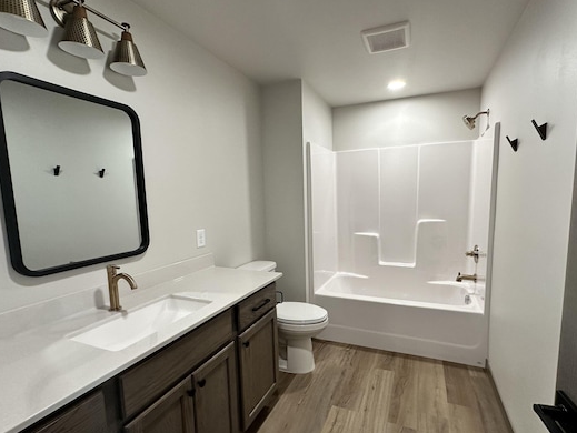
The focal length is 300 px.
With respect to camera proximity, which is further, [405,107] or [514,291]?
[405,107]

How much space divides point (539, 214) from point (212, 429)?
6.07ft

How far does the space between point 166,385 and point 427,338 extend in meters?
2.12

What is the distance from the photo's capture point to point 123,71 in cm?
155

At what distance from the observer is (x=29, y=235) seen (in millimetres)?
1235

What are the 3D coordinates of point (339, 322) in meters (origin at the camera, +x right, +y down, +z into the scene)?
(0.49, 1.01, 2.74)

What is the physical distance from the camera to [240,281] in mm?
1815

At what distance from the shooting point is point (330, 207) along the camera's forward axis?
3.32m

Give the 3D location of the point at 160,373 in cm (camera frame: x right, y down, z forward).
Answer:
(-47, 58, 110)

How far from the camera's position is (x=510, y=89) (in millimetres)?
1845

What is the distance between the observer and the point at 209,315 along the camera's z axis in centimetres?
131

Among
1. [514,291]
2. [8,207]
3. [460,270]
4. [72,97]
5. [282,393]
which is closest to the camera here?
[8,207]

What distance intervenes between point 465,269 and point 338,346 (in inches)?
60.8

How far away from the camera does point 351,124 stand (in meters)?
3.43

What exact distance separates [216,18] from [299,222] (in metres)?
1.61

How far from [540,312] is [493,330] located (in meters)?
0.98

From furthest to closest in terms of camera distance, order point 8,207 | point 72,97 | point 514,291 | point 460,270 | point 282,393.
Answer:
point 460,270, point 282,393, point 514,291, point 72,97, point 8,207

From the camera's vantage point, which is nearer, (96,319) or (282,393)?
(96,319)

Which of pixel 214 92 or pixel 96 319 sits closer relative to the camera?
pixel 96 319

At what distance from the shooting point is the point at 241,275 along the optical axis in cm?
194

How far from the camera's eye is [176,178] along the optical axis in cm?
191

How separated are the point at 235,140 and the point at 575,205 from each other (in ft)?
7.29

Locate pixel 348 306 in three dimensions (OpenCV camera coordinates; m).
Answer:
(0.57, 0.85, 2.69)
